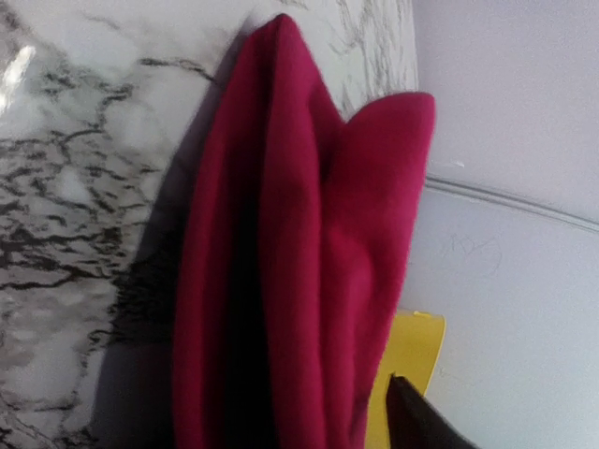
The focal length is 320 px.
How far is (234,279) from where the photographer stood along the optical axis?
0.067m

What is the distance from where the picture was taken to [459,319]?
26.51 inches

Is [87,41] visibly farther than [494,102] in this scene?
No

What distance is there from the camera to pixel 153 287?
0.062m

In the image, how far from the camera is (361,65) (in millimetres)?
153

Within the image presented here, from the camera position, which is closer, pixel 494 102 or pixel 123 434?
pixel 123 434

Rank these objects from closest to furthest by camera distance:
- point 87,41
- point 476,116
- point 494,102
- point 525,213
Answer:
point 87,41 → point 494,102 → point 476,116 → point 525,213

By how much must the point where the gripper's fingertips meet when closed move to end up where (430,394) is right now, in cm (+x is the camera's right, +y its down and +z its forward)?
(30.0, 33.8, 55.5)

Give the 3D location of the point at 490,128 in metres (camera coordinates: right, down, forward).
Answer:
(0.325, -0.179, 0.468)

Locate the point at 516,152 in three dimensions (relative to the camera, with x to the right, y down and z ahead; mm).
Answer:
(403, -151, 499)

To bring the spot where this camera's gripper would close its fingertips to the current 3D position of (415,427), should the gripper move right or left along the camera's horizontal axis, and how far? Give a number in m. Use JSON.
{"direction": "right", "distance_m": 0.026}

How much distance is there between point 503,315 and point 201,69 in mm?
800

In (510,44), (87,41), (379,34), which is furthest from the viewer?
(510,44)

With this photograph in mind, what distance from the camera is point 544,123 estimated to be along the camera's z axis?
38.7cm

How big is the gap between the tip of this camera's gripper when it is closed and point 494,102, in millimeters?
490

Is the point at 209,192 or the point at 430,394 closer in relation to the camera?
the point at 209,192

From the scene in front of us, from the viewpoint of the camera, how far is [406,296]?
72.5 centimetres

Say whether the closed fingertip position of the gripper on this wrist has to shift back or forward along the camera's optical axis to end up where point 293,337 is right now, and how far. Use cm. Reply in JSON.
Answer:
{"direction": "back", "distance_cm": 3.6}

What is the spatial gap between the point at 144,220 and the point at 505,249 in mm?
813

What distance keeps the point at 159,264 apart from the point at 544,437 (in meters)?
0.933

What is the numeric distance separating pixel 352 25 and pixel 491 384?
791 millimetres

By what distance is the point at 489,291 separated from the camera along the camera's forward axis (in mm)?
664

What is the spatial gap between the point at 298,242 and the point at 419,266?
2.403ft

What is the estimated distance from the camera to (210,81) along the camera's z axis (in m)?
0.063

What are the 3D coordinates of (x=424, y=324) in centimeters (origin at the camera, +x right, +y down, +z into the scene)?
(20.9, 16.4, 51.3)

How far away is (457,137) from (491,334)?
46.5cm

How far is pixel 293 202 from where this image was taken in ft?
0.203
